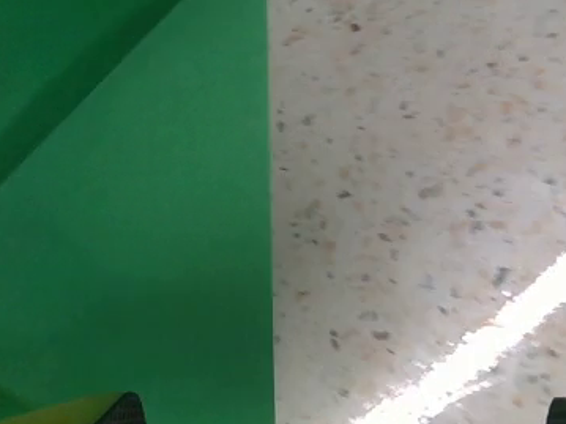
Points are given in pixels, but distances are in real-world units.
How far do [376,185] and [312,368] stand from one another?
0.157 ft

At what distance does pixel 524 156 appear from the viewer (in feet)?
0.50

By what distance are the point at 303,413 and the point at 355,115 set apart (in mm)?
75

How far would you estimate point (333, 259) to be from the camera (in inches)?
5.94

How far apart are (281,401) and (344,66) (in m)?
0.08

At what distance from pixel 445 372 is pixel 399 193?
0.05 m

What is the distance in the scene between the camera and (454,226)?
0.15 meters

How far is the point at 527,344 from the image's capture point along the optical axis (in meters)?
0.15

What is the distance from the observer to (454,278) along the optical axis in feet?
0.50

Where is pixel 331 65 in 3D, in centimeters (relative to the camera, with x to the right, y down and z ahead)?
(1.2, -3.6, 14.8)

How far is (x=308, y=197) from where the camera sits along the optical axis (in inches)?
5.89

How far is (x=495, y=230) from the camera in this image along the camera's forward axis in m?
0.15

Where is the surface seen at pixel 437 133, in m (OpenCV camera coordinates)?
(0.039, -0.020, 0.150)

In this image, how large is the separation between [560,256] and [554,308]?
0.01 meters

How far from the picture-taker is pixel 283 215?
0.491ft

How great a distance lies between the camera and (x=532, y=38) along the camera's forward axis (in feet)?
0.49

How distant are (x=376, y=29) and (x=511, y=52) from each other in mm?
35

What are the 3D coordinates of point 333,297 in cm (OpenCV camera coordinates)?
(1.3, 2.1, 15.1)
